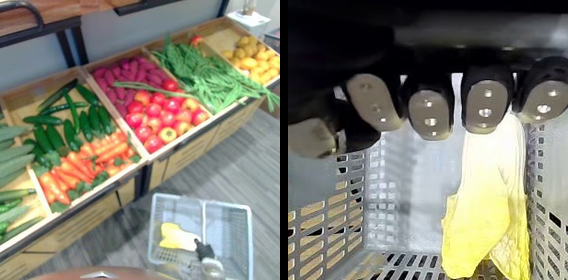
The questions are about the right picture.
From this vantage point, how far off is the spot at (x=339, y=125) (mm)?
~87mm

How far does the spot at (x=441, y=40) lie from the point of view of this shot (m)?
~0.07m

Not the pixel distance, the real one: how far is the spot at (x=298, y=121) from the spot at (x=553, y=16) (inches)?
~3in

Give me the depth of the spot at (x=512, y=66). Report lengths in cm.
~8cm

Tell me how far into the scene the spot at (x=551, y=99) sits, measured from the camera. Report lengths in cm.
~7cm

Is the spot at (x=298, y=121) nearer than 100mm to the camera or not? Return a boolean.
true

